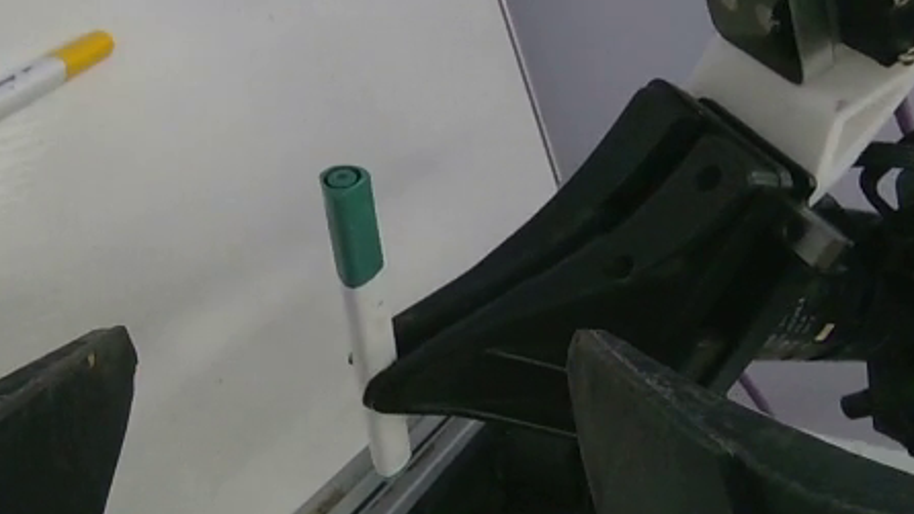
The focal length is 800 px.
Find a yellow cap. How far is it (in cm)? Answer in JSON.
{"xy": [95, 46], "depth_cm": 33.8}
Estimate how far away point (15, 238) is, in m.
0.30
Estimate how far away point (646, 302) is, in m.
0.22
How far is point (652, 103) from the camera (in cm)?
23.3
